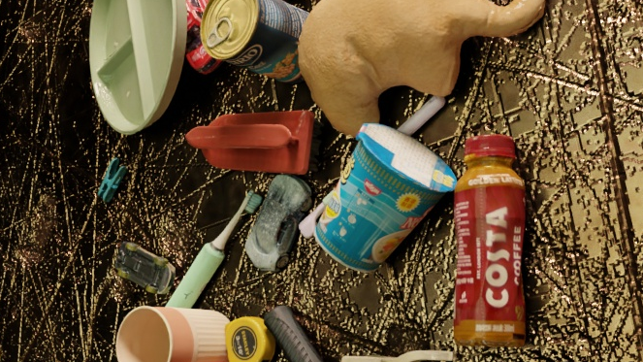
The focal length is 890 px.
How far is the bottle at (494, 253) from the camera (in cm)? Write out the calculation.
Edge pixels: (490, 134), (489, 345)
Physical size across the view ≈ 17.6 cm
Apparent size = sqrt((490 - 489)^2 + (345 - 134)^2) = 211 px
Distance = focal length * physical size / apparent size = 890 * 17.6 / 211 = 74.2 cm
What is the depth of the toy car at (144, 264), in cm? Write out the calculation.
Edge pixels: (115, 253), (172, 281)
Physical size across the view ≈ 7.6 cm
Apparent size = sqrt((172 - 115)^2 + (281 - 253)^2) = 64 px
Distance = focal length * physical size / apparent size = 890 * 7.6 / 64 = 105.7 cm
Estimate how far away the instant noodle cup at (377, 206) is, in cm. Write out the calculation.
Edge pixels: (416, 139), (352, 268)
Physical size across the view ≈ 13.1 cm
Apparent size = sqrt((416 - 352)^2 + (268 - 139)^2) = 144 px
Distance = focal length * physical size / apparent size = 890 * 13.1 / 144 = 81.0 cm
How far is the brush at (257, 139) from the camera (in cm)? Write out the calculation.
Edge pixels: (185, 135), (312, 144)
Physical size across the view ≈ 13.2 cm
Apparent size = sqrt((312 - 185)^2 + (144 - 135)^2) = 127 px
Distance = focal length * physical size / apparent size = 890 * 13.2 / 127 = 92.5 cm
